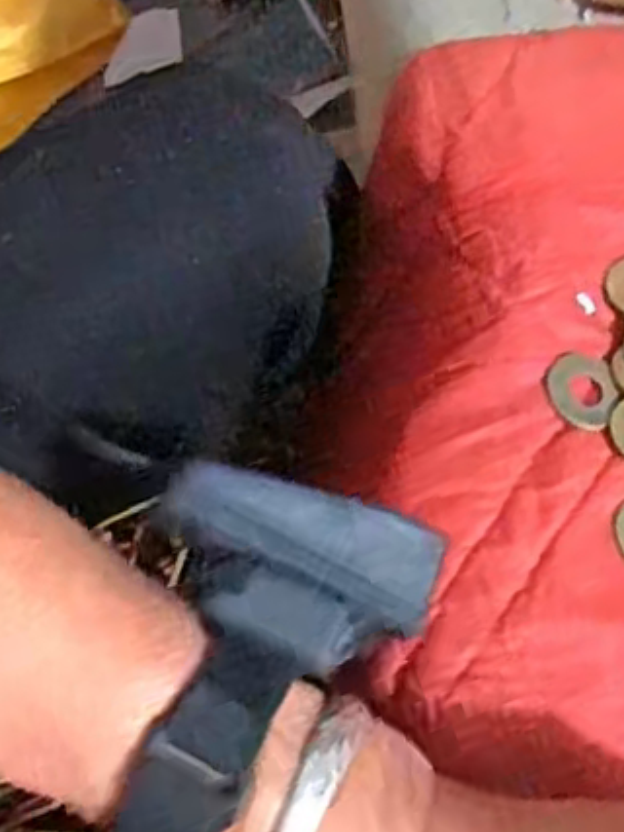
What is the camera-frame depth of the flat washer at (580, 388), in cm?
34.8
